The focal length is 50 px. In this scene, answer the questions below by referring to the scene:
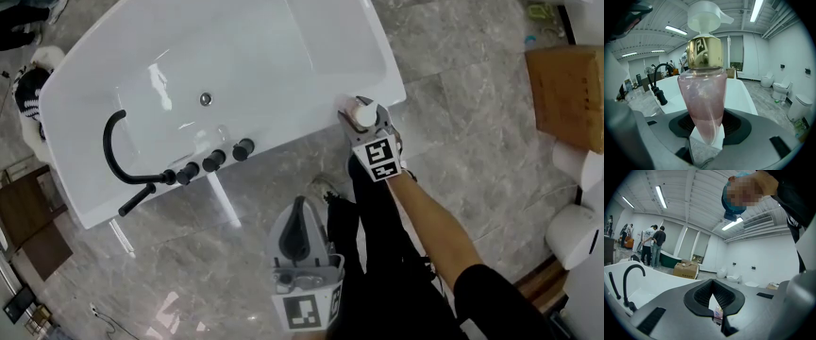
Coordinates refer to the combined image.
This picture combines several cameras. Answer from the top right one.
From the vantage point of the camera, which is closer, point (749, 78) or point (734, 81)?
point (734, 81)

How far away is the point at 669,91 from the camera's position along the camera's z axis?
2.960 feet

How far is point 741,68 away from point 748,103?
2.943 m

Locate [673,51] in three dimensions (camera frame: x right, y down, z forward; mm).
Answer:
(-3866, -3410, 3939)

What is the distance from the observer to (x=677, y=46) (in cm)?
334.9

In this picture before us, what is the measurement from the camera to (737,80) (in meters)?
0.610

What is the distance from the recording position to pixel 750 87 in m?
1.608

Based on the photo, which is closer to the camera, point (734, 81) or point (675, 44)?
point (734, 81)

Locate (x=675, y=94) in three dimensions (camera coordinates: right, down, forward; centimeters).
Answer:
(-81.9, 23.9, 101.5)

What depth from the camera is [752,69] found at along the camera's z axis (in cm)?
218.6

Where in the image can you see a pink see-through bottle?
(703, 96)

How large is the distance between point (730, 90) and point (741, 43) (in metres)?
3.076

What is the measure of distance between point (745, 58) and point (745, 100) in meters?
2.902

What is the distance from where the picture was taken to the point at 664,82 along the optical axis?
2.772ft

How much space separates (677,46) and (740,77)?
18.228ft

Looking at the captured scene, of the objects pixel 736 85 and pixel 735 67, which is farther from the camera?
pixel 735 67

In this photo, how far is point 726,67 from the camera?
279.9 cm

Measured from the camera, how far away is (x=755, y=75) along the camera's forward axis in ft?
7.134
